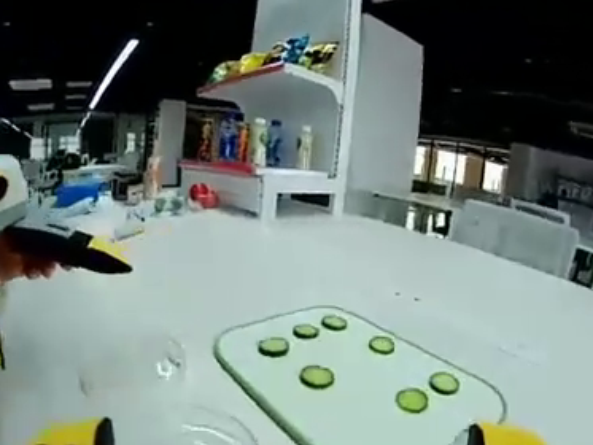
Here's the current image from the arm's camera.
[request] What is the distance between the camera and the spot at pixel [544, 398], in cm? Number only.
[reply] 26.6
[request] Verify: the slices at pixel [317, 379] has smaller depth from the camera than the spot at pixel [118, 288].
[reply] yes
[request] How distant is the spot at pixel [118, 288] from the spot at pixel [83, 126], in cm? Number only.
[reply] 711.2
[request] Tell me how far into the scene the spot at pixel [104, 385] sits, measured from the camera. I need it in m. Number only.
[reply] 0.252
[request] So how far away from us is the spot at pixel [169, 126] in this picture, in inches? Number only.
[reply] 248.3
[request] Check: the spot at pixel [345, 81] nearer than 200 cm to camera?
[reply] yes
